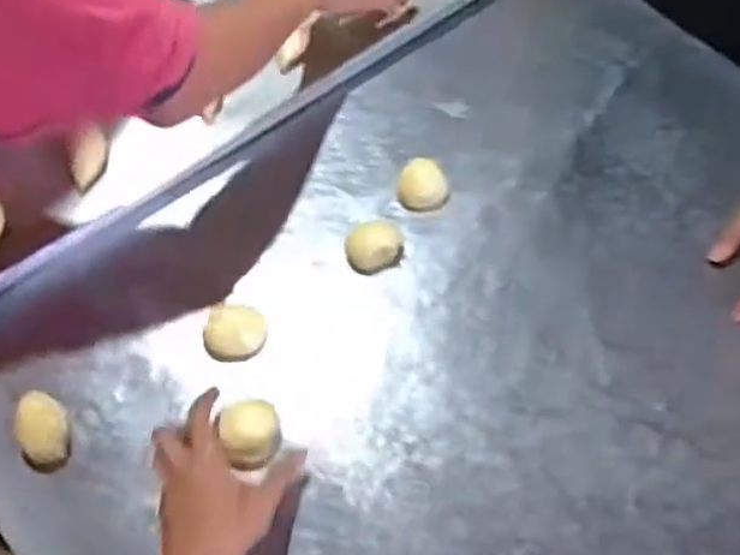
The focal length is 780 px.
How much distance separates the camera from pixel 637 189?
0.815m

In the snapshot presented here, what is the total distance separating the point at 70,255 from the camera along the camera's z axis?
719mm

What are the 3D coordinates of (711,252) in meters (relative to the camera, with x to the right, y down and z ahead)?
(0.337, -0.023, 0.785)

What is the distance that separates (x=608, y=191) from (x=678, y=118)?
12.8 centimetres

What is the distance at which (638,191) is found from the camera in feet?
2.669

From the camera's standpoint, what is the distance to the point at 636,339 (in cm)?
74.4

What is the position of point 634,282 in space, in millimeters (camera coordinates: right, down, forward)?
(258, 7, 769)

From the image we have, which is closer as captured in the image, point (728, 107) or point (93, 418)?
point (93, 418)

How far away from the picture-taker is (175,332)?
28.06 inches

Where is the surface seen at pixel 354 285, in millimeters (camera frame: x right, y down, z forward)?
(-15, 9, 745)

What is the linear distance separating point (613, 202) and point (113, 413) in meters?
0.530

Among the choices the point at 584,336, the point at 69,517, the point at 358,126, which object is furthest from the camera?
the point at 358,126

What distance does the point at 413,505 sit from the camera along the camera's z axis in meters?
0.645

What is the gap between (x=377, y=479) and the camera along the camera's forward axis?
653mm

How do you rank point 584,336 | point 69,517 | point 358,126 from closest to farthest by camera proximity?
point 69,517
point 584,336
point 358,126

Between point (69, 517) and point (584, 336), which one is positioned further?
point (584, 336)

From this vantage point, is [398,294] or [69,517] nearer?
[69,517]

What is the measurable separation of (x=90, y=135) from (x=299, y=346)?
0.300 meters

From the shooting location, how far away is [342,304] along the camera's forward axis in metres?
0.740

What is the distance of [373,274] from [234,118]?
0.787 feet

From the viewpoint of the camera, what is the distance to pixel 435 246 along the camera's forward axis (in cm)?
76.2

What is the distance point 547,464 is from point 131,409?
0.370 meters

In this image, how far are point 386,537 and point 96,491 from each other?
251 millimetres
